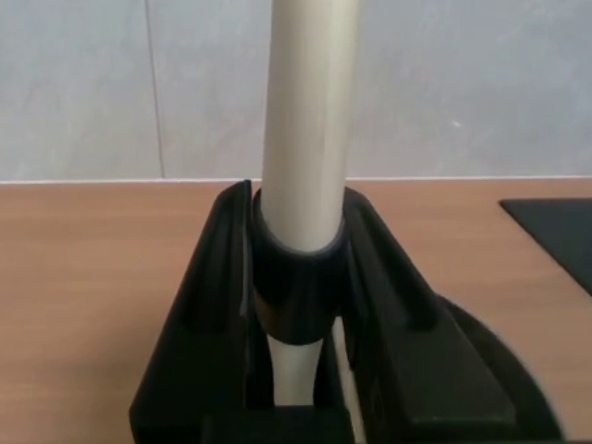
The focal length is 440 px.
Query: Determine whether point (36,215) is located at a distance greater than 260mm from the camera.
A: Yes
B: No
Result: A
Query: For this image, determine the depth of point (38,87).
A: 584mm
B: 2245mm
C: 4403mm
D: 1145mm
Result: A
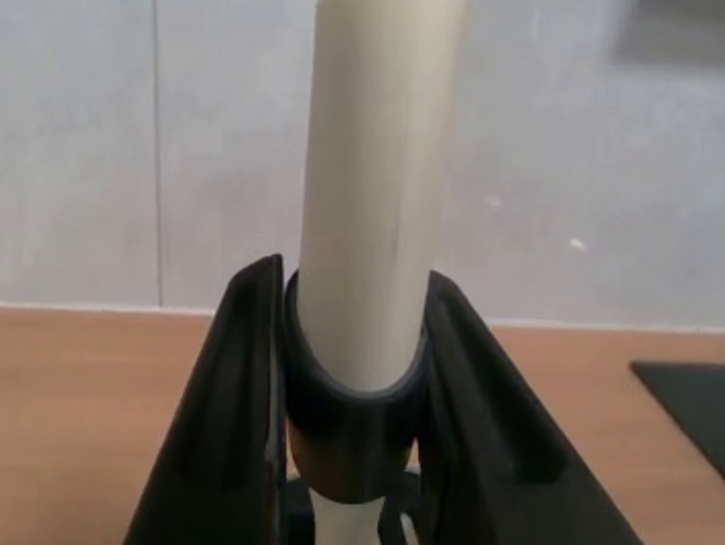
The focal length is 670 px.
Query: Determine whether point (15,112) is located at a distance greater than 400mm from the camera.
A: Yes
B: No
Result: A
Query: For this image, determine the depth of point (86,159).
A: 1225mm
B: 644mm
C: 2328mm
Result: B
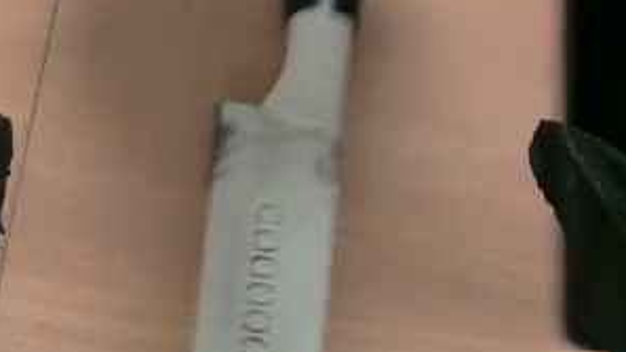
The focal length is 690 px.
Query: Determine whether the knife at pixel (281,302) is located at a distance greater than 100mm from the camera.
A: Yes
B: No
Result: A
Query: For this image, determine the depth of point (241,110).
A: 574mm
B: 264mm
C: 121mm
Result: B
